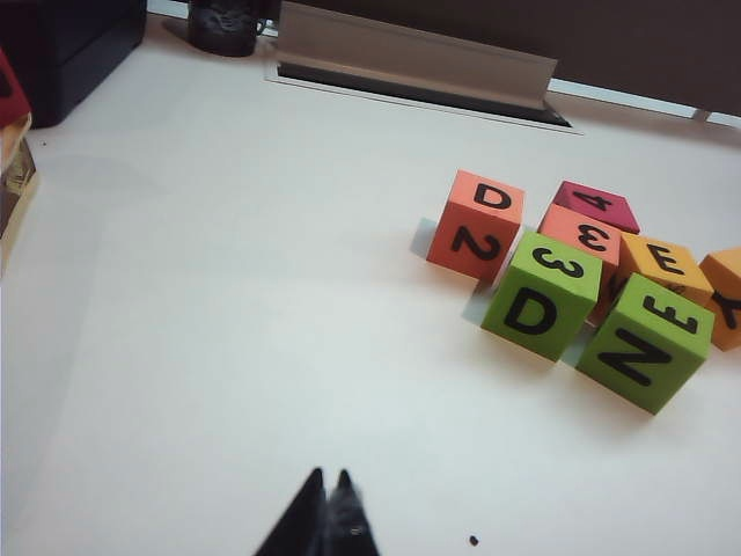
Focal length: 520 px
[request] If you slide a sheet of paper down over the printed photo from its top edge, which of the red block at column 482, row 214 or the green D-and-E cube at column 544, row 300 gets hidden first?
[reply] The red block.
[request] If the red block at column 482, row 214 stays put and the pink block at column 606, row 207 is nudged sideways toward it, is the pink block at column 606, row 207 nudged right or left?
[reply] Left.
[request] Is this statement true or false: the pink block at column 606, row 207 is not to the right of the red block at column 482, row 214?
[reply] False.
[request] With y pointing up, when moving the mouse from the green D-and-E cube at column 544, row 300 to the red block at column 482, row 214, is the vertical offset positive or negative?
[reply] Positive.
